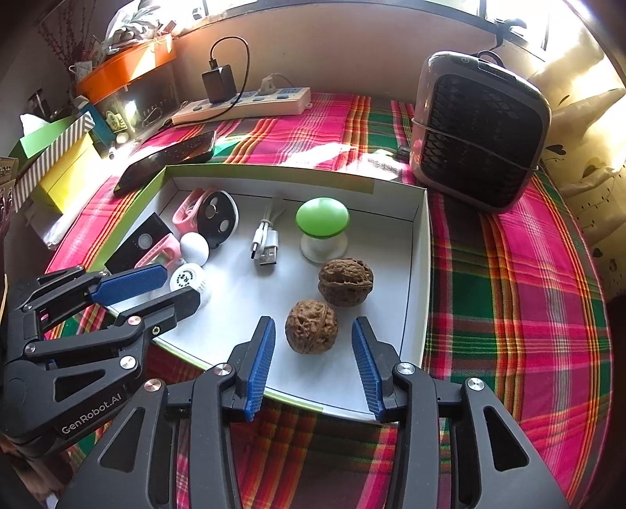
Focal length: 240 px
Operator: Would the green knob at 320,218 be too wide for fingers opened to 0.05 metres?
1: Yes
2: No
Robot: 2
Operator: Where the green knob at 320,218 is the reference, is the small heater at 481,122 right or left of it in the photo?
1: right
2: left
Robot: 1
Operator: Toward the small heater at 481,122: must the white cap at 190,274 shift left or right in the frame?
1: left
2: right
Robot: 2
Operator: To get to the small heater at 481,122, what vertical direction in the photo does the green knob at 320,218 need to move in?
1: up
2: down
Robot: 1
